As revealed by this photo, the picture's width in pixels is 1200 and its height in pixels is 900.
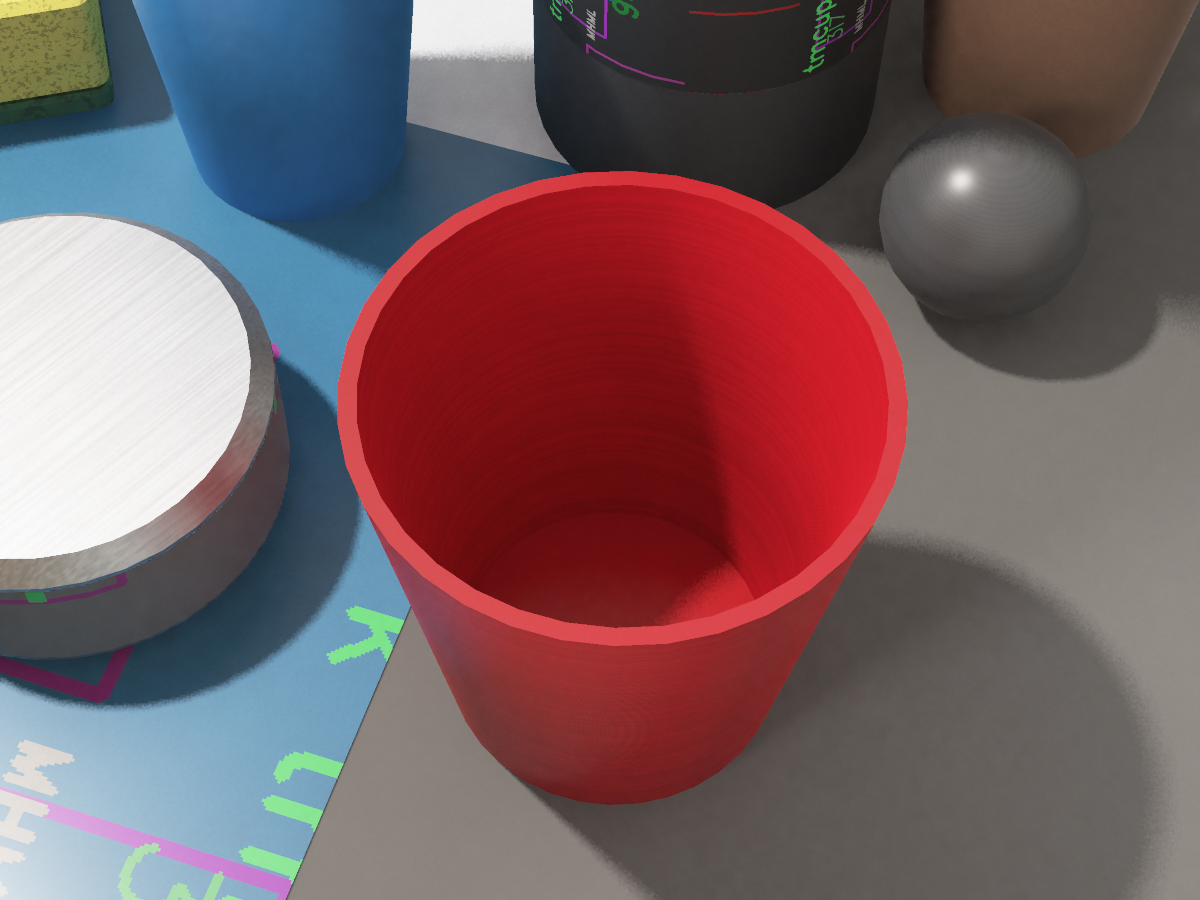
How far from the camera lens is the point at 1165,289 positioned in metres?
0.48

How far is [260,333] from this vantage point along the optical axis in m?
0.43

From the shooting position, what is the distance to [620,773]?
39.4cm

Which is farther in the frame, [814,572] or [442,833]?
[442,833]

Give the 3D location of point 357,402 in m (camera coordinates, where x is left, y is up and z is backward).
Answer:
(0.038, 0.007, -0.354)

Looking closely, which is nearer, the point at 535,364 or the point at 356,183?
the point at 535,364

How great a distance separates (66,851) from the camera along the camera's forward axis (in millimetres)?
406

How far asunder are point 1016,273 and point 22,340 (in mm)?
191

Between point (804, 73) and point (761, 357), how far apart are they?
8.4cm

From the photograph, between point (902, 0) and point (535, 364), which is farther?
point (902, 0)

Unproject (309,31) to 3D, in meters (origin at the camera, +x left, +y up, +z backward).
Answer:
(0.055, 0.079, -0.428)

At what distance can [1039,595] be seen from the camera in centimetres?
43.7

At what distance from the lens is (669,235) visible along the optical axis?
385mm

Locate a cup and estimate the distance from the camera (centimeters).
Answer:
(620, 465), 43.1 centimeters

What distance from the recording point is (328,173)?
0.47 meters

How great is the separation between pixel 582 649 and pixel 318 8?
0.497 feet

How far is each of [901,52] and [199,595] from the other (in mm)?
205

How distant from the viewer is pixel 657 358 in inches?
16.06
